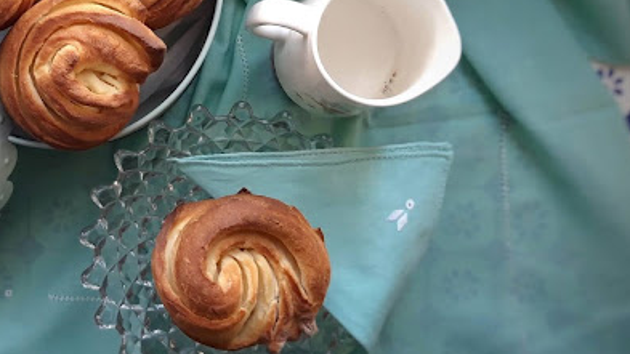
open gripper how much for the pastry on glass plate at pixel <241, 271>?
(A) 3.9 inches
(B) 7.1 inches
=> (A)
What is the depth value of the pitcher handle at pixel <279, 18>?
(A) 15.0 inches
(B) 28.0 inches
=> (B)
